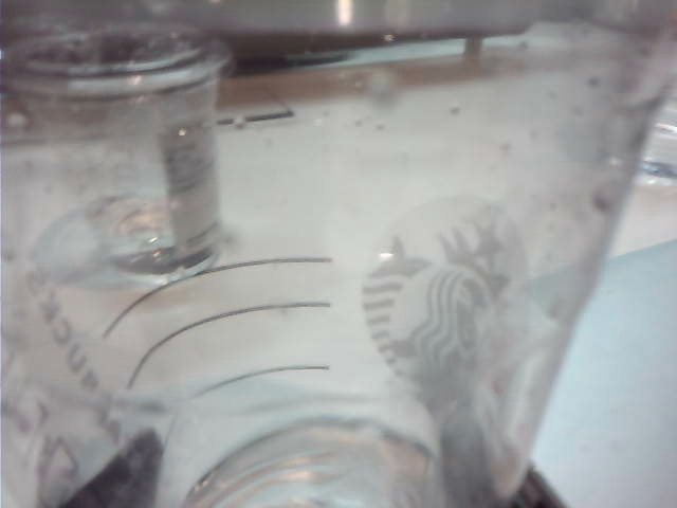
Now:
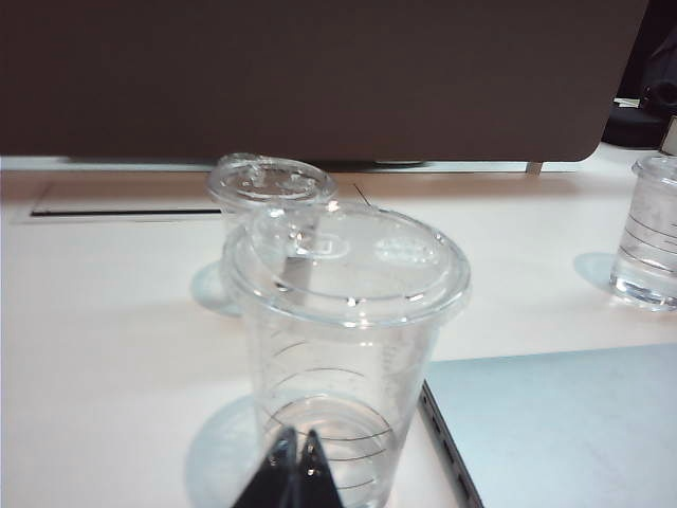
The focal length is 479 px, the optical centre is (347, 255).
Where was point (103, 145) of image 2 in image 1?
out of view
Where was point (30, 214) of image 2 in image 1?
out of view
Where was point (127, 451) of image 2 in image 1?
out of view
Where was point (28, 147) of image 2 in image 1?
out of view
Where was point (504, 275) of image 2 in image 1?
[479, 172]
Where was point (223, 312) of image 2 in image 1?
[89, 288]
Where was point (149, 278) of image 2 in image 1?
out of view
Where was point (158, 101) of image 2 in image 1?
out of view
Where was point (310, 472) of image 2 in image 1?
on the gripper
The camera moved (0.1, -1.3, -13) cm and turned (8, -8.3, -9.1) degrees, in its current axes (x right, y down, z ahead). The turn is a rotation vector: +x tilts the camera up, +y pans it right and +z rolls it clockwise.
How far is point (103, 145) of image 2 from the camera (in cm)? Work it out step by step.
Match in image 1: out of view, so can't triangulate
Depth ≈ 58.8 cm
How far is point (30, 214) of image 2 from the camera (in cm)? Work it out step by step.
Match in image 1: out of view, so can't triangulate
Depth ≈ 50.9 cm
